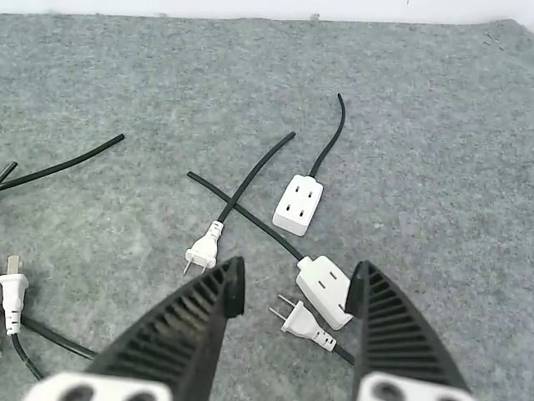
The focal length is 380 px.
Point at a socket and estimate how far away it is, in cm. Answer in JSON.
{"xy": [299, 204], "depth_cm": 30.9}
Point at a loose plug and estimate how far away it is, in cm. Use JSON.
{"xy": [203, 251], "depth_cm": 28.9}
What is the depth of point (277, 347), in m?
0.269
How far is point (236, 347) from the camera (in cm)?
26.6
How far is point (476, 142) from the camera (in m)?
0.401
